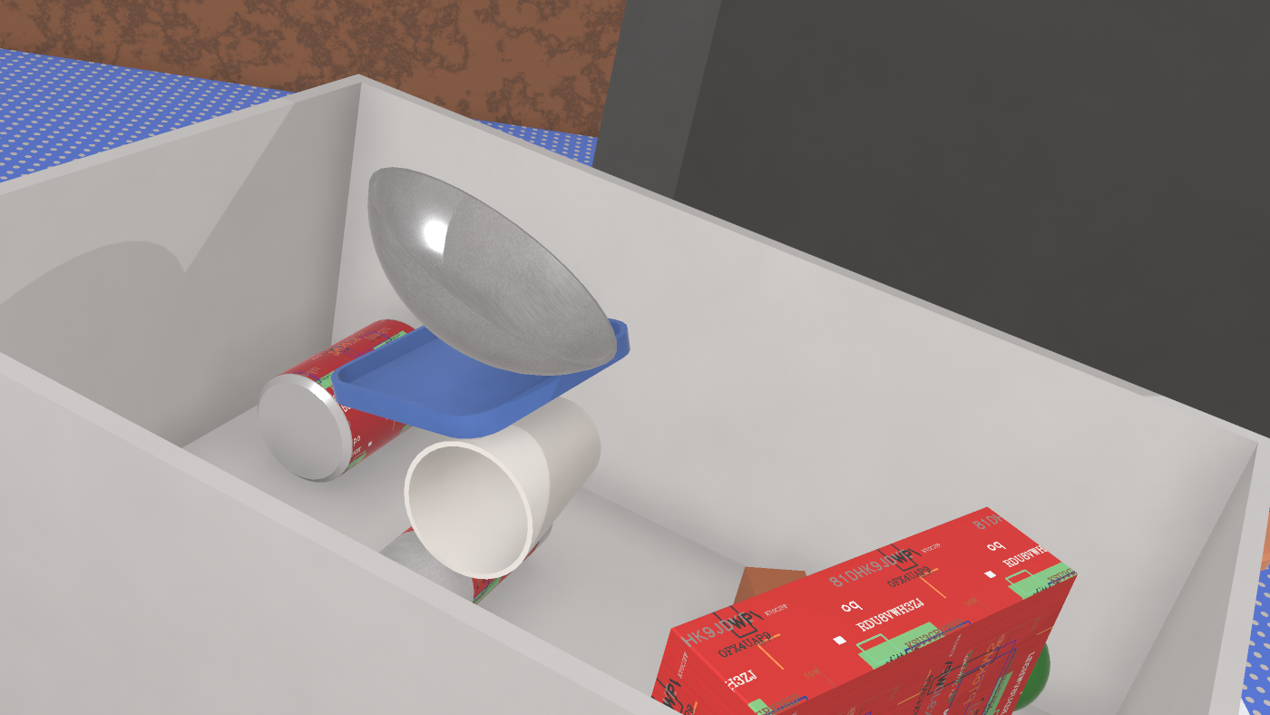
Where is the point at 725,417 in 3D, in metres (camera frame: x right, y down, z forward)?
(0.057, 0.038, 0.856)

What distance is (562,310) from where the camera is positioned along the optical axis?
0.794m

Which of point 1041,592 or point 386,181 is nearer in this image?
point 1041,592

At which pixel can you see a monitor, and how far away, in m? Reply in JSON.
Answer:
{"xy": [1012, 168], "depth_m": 0.865}

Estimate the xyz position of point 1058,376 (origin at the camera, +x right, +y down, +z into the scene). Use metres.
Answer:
(0.232, 0.010, 0.748)

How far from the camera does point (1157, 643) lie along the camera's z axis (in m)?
0.758

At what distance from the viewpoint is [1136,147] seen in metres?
0.829

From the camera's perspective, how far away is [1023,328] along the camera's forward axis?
902mm

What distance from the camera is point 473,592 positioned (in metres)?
0.759

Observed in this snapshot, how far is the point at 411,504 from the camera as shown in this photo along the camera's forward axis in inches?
29.12

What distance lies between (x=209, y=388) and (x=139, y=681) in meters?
0.335

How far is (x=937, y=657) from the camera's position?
0.607m

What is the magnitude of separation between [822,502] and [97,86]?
3.162 meters

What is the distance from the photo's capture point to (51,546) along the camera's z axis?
1.838ft

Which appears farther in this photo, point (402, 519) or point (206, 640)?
point (402, 519)

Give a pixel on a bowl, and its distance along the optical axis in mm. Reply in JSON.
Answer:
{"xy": [483, 279], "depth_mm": 795}

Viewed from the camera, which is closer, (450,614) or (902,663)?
(450,614)

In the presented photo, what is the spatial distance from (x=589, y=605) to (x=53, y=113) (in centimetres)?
294.8

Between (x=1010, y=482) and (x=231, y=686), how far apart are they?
0.452 meters
